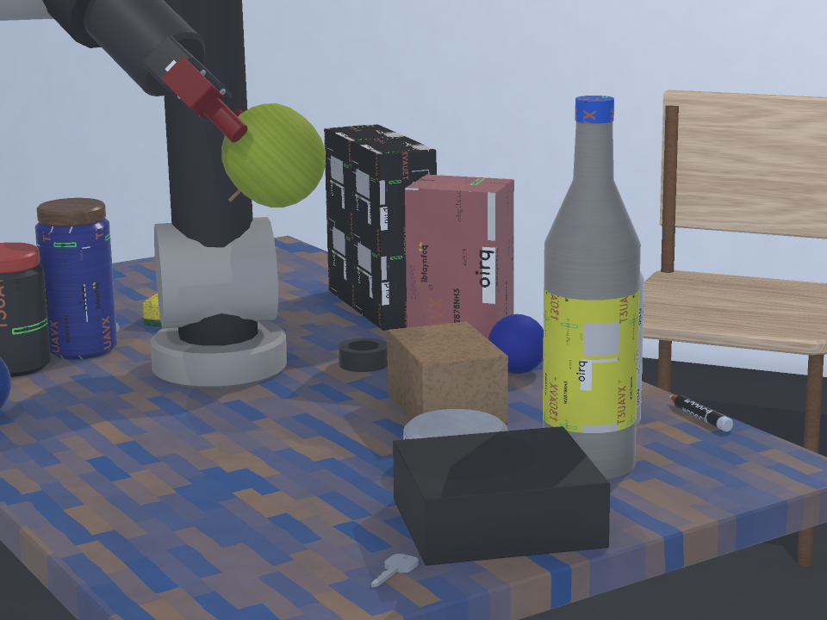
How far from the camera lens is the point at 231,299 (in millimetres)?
1552

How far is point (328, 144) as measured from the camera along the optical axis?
5.965 feet

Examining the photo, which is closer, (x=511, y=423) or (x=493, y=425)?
(x=493, y=425)

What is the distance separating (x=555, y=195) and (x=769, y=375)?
73.8 cm

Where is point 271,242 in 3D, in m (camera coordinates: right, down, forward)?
(-0.133, -0.063, 1.558)

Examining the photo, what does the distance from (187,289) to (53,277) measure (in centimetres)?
16.6

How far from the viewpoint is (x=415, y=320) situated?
5.398 ft

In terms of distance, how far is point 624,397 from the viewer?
1.321m

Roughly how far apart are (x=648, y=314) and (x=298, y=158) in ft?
7.350

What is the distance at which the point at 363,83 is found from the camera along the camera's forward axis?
15.069ft

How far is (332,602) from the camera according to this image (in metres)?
1.129

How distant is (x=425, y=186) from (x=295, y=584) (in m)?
0.562

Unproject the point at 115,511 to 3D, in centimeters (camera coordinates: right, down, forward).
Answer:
(-23.1, 15.5, 128.5)

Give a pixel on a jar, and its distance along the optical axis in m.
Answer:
[77,276], 1.621 m

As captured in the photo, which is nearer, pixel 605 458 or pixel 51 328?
pixel 605 458

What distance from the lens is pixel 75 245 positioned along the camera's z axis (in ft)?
5.291

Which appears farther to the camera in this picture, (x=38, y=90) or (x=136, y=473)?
(x=38, y=90)

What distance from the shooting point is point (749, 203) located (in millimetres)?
3482
